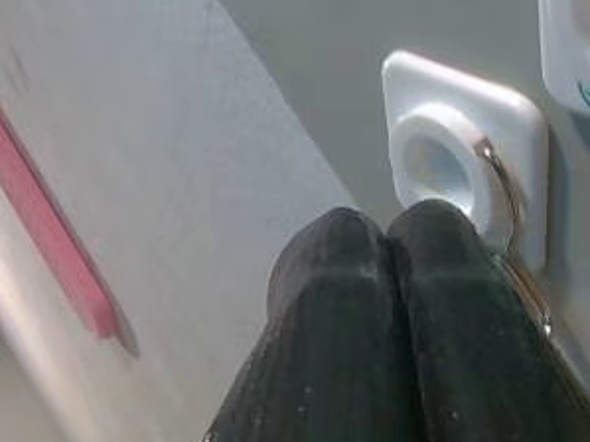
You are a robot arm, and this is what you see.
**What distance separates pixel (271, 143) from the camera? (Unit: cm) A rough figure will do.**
about 23 centimeters

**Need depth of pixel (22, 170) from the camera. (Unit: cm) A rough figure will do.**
about 55 centimeters

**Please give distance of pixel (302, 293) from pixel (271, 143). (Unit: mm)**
about 162 millimeters

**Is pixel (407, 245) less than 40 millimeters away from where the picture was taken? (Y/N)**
N

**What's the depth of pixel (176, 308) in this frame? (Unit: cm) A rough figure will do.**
about 41 centimeters

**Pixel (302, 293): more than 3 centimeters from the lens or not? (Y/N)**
Y

